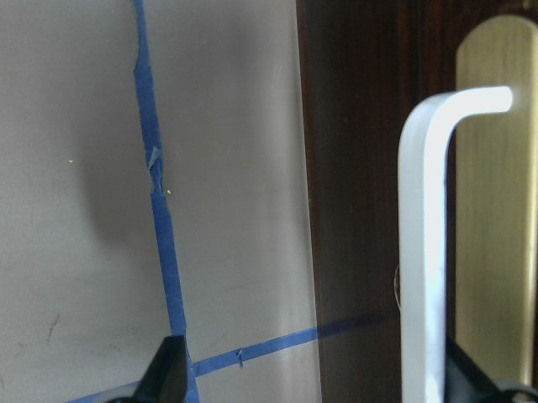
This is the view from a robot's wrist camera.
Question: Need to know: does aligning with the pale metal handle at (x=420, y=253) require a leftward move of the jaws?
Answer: no

